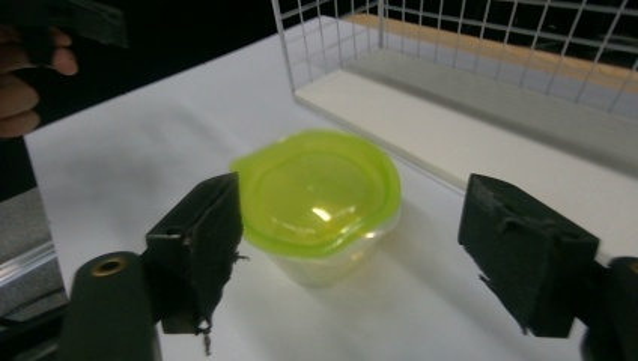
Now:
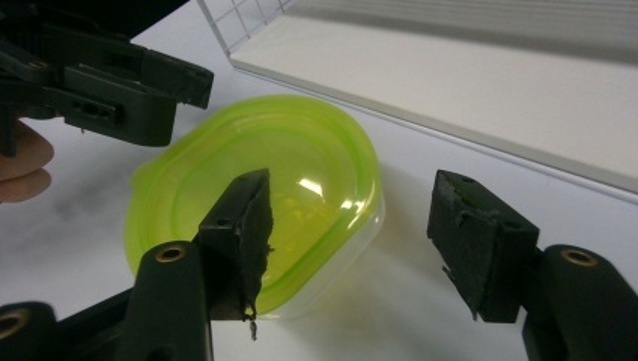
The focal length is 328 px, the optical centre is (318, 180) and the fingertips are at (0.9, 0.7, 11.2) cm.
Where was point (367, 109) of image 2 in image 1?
[395, 154]
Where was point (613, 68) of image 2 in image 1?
[583, 163]
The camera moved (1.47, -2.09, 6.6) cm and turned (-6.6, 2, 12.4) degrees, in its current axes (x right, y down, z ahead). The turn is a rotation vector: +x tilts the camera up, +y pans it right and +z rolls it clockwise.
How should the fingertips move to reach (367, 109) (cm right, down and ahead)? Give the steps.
Match in image 1: (395, 154)
Lens distortion: small
Without the rotation = (395, 154) rotated by (6.6, -2, -12.4) degrees = (373, 101)
Shift in y = 101 - 109 = -8 px, too small to triangulate
Depth ≈ 22.8 cm
Right of the camera = (x - centre x) × depth / focal length = (367 - 318) × 22.8 / 328 = 3.4 cm
Down from the camera = (y - centre y) × depth / focal length = (109 - 180) × 22.8 / 328 = -4.9 cm
Offset = (right, down, depth) - fingertips = (3.4, -4.9, 22.8) - (0.9, 0.7, 11.2) = (2.5, -5.6, 11.6) cm
Between the fingers? no
